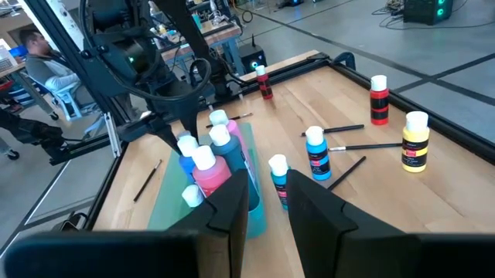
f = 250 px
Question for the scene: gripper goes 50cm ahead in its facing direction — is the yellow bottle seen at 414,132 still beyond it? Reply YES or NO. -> NO.
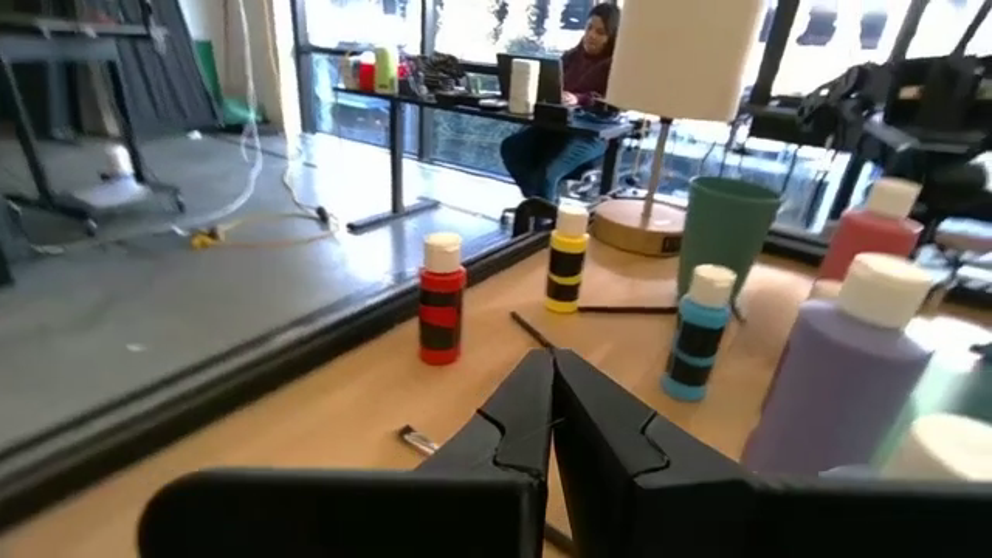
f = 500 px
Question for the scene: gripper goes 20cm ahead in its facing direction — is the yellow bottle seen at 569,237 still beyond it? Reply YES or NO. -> YES.
